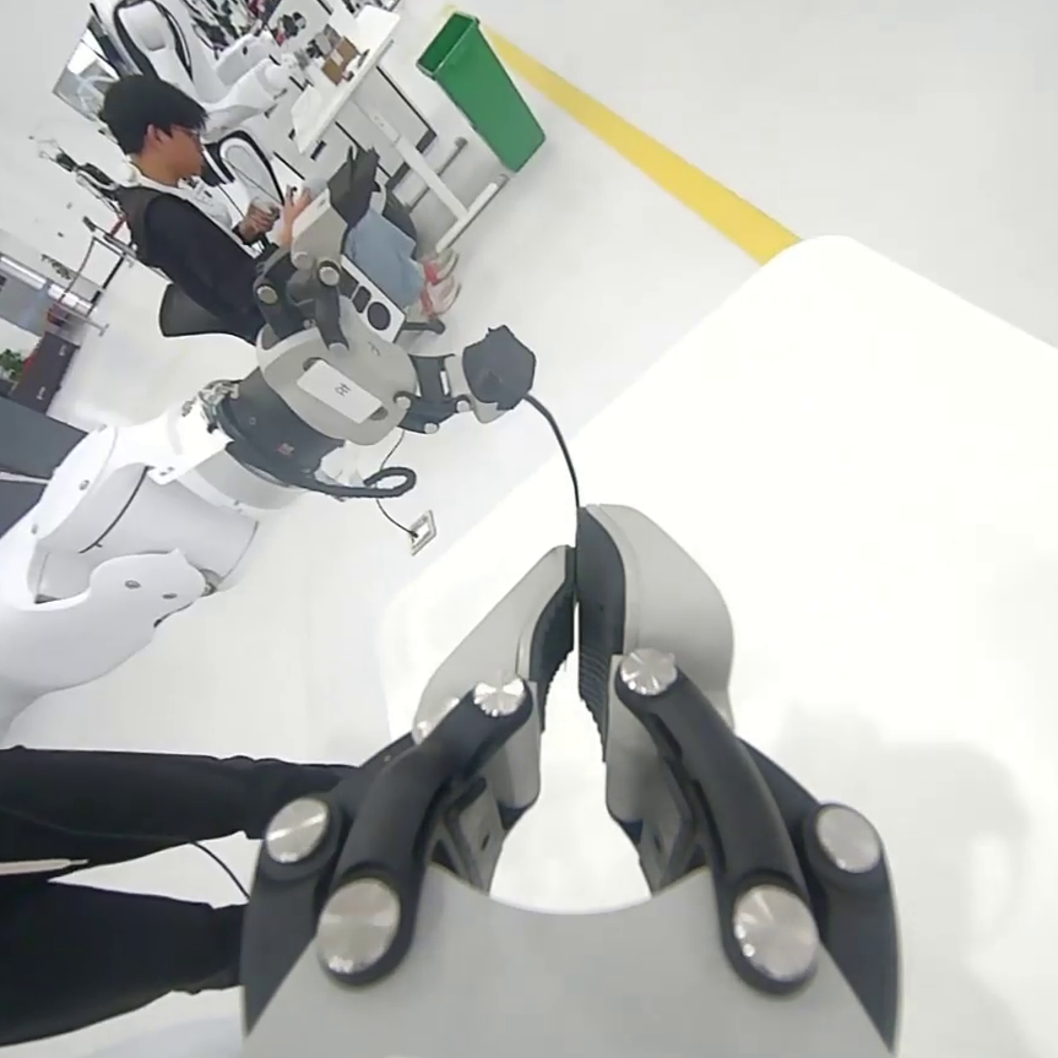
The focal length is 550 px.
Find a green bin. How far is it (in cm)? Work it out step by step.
Location: (461, 63)
Edge pixels: (462, 112), (507, 73)
Span in the image = √((507 - 462)² + (112 - 73)²) = 60 px
True span ≈ 21.1 cm
Distance from the camera = focal length · true span / span in the image = 550 · 21.1 / 60 = 193.4 cm
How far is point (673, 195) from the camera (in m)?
1.663
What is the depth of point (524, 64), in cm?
268.2
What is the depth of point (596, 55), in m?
2.293
